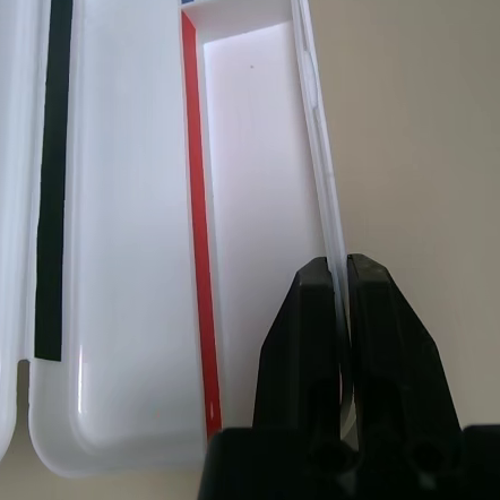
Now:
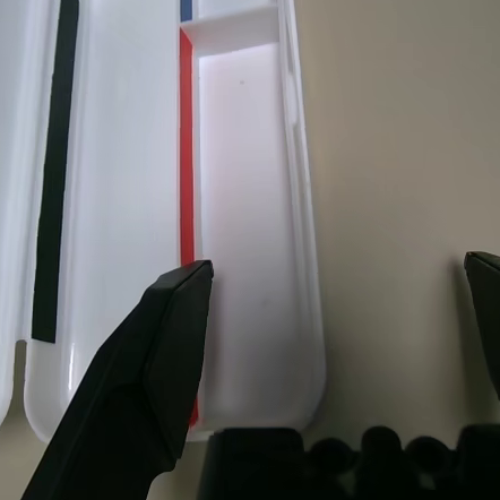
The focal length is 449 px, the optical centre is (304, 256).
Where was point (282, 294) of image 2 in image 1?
hidden
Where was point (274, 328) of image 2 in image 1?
hidden
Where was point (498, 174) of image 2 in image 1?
out of view
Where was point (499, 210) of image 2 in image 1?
out of view
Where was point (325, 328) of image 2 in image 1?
hidden
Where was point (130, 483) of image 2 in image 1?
on the gripper
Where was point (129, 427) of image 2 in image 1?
on the gripper
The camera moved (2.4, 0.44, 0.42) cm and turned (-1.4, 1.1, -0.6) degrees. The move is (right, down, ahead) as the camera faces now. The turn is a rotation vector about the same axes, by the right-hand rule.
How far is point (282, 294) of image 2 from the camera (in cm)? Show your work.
In image 1: hidden, so can't triangulate
Estimated depth ≈ 13.6 cm
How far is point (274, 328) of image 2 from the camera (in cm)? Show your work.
In image 1: hidden, so can't triangulate
Estimated depth ≈ 13.4 cm
